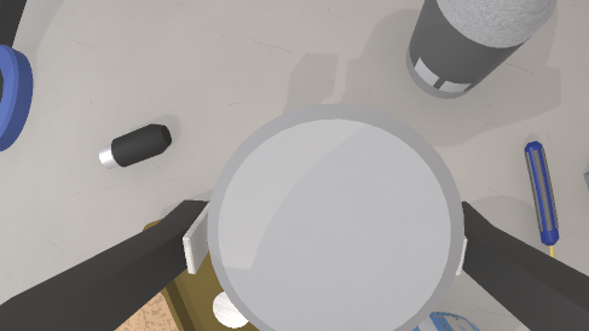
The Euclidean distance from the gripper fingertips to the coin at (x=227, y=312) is 0.110 m.
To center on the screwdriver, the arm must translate right.
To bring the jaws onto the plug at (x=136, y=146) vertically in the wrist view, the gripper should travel 0.007 m up.
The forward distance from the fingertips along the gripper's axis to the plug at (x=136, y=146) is 0.069 m.
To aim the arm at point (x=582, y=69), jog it 0.169 m to the right and 0.054 m up.
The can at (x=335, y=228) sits 0.062 m from the gripper's fingertips.
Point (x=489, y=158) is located 0.117 m from the end effector's fingertips.
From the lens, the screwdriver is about 0.177 m away.
